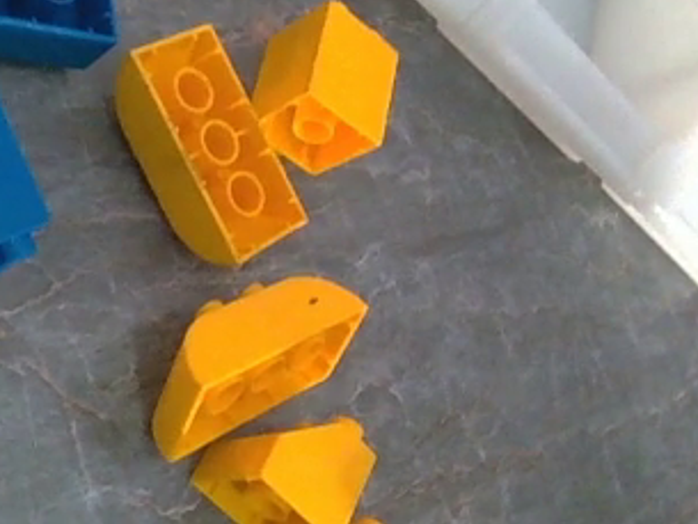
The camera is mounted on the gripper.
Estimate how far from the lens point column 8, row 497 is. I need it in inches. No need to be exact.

8

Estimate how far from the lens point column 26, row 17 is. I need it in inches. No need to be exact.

9

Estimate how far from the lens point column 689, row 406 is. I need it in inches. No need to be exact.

18

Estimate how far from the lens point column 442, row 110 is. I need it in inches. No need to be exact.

14

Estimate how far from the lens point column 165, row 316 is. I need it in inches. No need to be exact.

10

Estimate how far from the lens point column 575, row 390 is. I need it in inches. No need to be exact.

15

